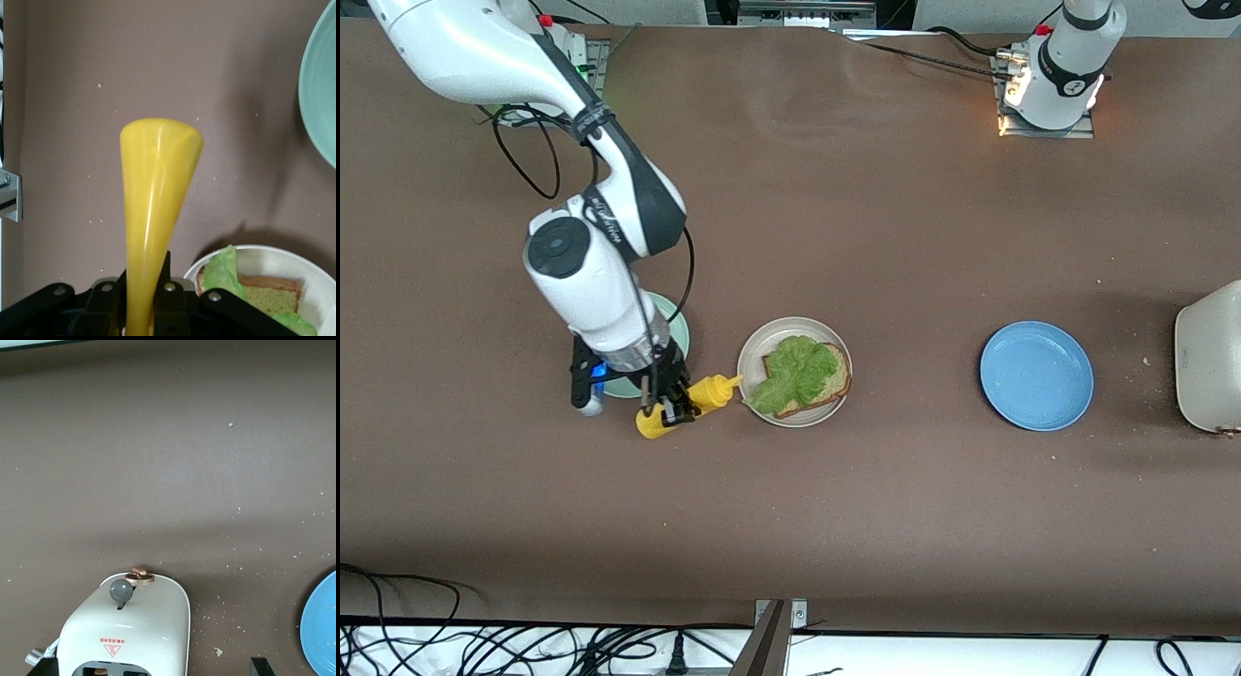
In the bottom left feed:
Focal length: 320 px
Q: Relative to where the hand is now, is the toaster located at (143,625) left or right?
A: left
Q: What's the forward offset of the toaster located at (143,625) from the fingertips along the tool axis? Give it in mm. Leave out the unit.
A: 147
